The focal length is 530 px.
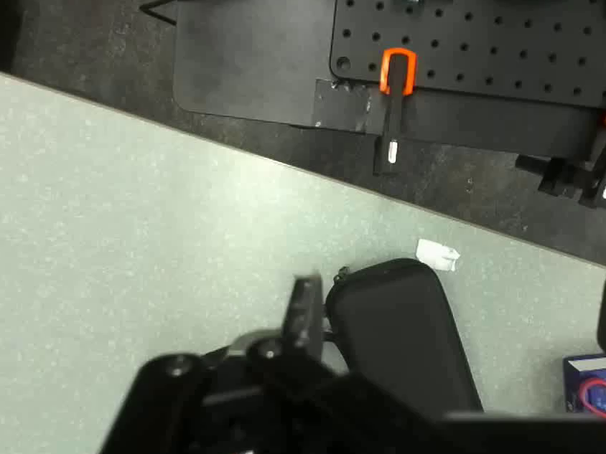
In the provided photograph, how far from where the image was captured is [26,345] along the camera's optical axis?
55.4 centimetres

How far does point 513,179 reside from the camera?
138.1 cm

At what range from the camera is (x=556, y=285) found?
482 millimetres

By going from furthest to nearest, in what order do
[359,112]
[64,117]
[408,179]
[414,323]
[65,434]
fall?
[408,179] → [65,434] → [64,117] → [359,112] → [414,323]

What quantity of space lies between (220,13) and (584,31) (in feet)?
1.04

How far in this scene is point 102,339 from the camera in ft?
1.78

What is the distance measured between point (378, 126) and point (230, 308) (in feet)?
0.74

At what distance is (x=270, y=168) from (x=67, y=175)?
0.19m

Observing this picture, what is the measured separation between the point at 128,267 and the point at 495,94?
37.9cm

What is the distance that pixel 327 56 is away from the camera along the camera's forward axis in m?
0.47

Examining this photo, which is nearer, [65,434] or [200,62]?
[200,62]

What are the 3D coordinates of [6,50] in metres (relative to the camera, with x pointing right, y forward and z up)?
(-0.796, 1.529, 0.480)

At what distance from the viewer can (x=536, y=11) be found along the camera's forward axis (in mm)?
426

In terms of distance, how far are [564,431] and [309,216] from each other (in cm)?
41.8

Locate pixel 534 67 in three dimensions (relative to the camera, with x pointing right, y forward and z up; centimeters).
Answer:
(19.8, 43.4, 13.7)

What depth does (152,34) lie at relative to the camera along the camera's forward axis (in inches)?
57.74

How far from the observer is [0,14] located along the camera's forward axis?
1.52 metres

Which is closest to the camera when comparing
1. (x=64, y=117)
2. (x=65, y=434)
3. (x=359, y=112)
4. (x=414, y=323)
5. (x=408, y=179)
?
(x=414, y=323)

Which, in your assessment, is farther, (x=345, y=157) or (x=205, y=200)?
(x=345, y=157)

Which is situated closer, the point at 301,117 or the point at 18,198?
the point at 301,117

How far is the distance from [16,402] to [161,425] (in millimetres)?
557

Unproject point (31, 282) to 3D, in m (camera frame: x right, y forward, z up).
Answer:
(-0.262, 0.545, -0.055)

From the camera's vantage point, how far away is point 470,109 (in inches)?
18.26
